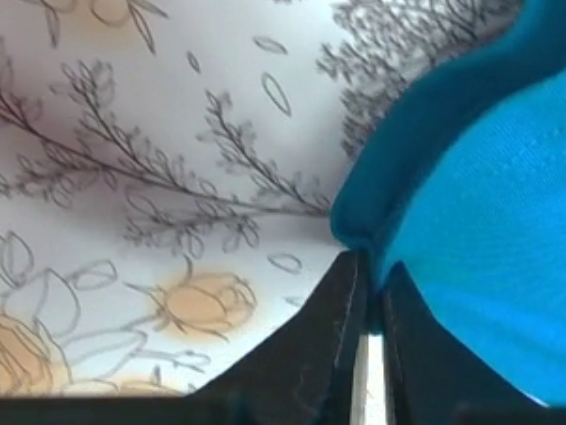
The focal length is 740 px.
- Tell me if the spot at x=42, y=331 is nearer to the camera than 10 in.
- Yes.
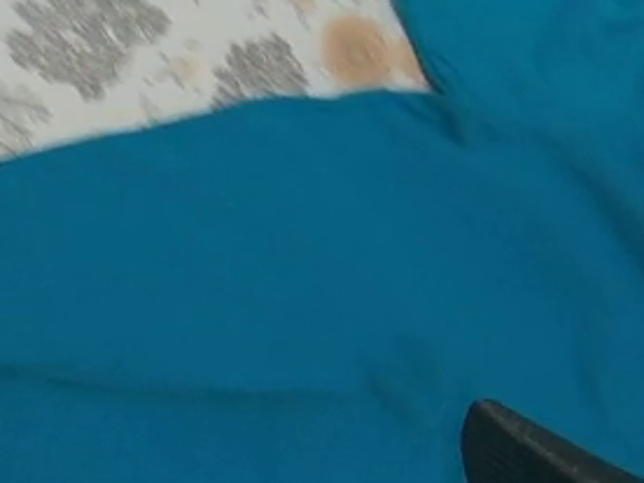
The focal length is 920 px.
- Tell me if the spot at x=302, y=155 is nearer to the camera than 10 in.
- No.
